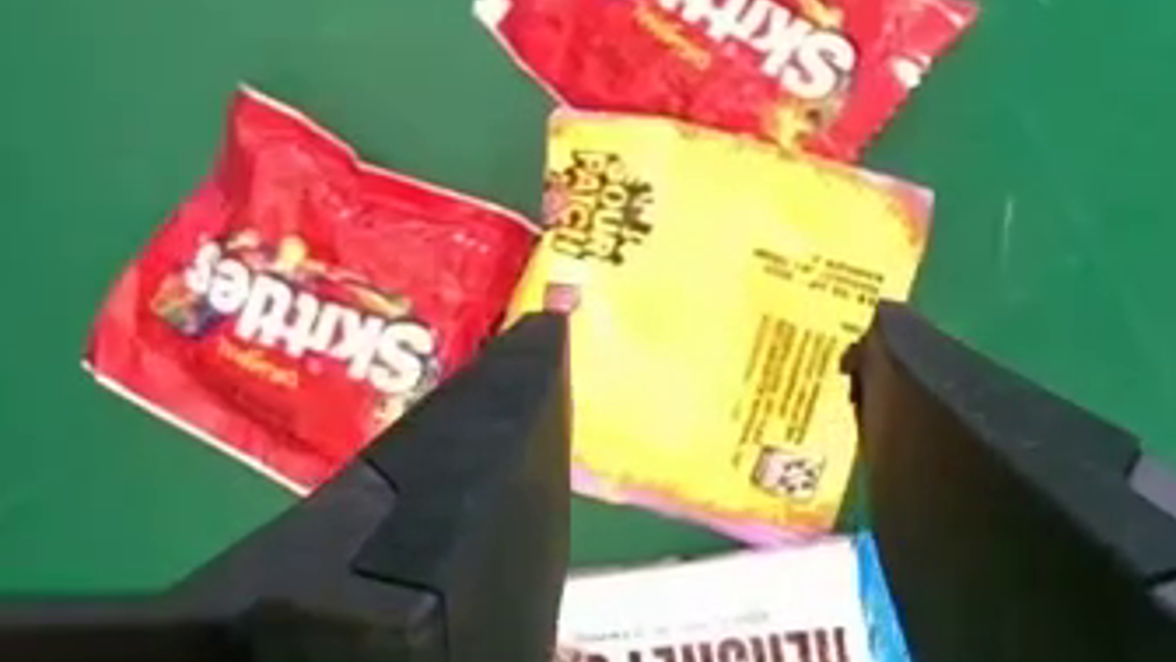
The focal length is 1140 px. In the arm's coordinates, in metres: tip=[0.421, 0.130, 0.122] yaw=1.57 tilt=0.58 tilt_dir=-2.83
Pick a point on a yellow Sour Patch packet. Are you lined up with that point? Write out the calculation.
Yellow Sour Patch packet: at (726, 250)
Spot straight below the gripper: (794, 369)
Offset right in the image ~ -0.012 m
Offset up in the image ~ 0.023 m
Image right, in the arm's axes = (cos(yaw), sin(yaw)) = (cos(1.57), sin(1.57)) = (0.001, 1.000)
Image up, in the arm's axes = (-sin(yaw), cos(yaw)) = (-1.000, 0.001)
Move = offset right * image right + offset up * image up = -0.012 * (0.001, 1.000) + 0.023 * (-1.000, 0.001) = (-0.023, -0.012) m
Target = tip + move = (0.421, 0.130) + (-0.023, -0.012) = (0.398, 0.118) m
Length of the move = sqrt((-0.023)**2 + (-0.012)**2) = 0.026 m
Lined up (within 0.02 m)? 0.026 >= 0.02, so no
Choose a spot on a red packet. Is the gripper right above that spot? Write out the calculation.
Red packet: at (313, 288)
Spot straight below the gripper: (794, 369)
Offset right in the image ~ -0.099 m
Offset up in the image ~ 0.017 m
Image right, in the arm's axes = (cos(yaw), sin(yaw)) = (cos(1.57), sin(1.57)) = (0.001, 1.000)
Image up, in the arm's axes = (-sin(yaw), cos(yaw)) = (-1.000, 0.001)
Move = offset right * image right + offset up * image up = -0.099 * (0.001, 1.000) + 0.017 * (-1.000, 0.001) = (-0.017, -0.099) m
Target = tip + move = (0.421, 0.130) + (-0.017, -0.099) = (0.404, 0.031) m
Length of the move = sqrt((-0.017)**2 + (-0.099)**2) = 0.100 m
Lined up (within 0.02 m)? 0.100 >= 0.02, so no
